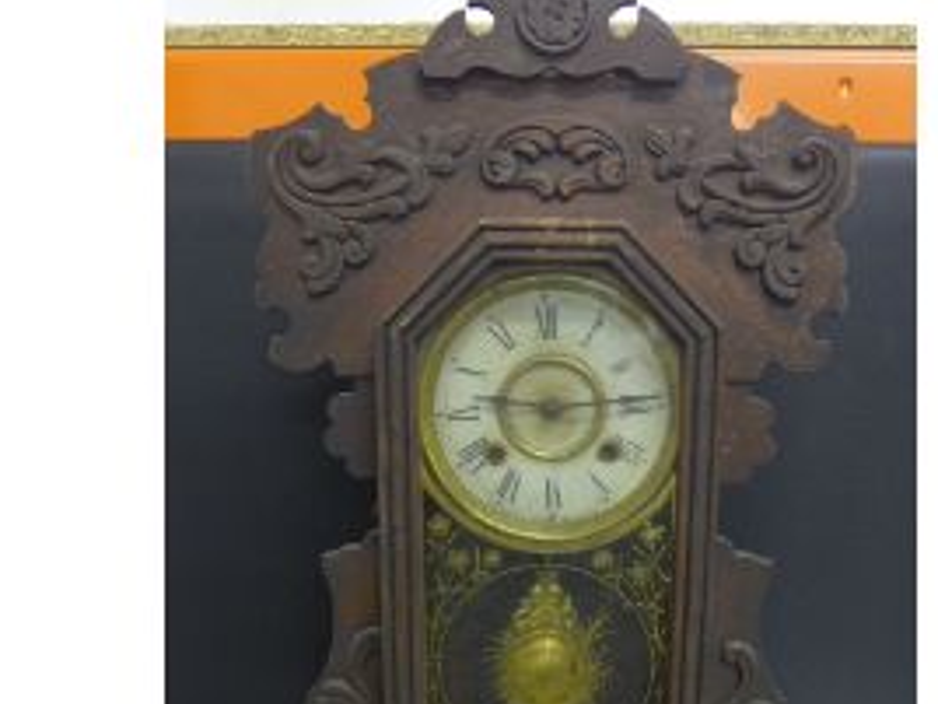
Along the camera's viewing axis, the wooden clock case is 100.8 cm out.
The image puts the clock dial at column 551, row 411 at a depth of 102.4 cm.
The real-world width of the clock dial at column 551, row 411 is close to 14.2 cm.
